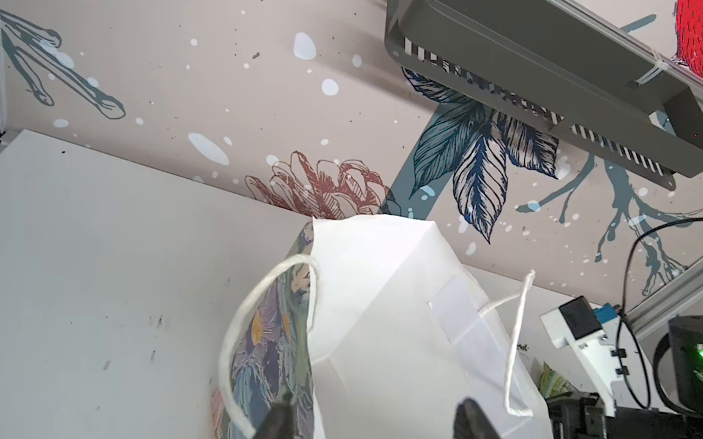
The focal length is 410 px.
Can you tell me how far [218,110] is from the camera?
56.5 centimetres

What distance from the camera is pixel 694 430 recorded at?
0.305 metres

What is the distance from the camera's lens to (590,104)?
0.379 m

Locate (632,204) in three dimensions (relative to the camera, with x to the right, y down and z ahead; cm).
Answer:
(49.9, -2.7, 70.4)

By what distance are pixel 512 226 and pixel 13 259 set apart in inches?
27.69

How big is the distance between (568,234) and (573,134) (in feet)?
1.291

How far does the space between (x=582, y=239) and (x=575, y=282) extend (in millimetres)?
121

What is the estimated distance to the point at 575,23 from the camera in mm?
437

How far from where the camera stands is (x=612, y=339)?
1.165 feet

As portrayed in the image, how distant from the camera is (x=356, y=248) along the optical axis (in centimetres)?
32.9

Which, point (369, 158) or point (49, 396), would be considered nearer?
point (49, 396)

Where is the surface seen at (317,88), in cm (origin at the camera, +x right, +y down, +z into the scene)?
(-4.4, -16.8, 54.9)

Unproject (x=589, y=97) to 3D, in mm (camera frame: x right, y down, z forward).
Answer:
(227, -109, 373)

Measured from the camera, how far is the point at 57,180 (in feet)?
1.729

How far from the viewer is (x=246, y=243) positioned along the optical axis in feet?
1.918

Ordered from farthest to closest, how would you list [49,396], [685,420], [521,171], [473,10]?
1. [521,171]
2. [473,10]
3. [49,396]
4. [685,420]

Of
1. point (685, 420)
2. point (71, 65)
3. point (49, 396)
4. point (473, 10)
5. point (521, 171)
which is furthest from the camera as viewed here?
point (521, 171)

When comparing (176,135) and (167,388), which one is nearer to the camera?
(167,388)

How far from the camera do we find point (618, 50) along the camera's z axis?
45.7 cm

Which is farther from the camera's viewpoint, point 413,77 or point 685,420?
point 413,77

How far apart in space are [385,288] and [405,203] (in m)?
0.343

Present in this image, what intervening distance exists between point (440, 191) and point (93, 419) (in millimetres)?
516

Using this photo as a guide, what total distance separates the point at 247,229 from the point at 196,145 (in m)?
0.136
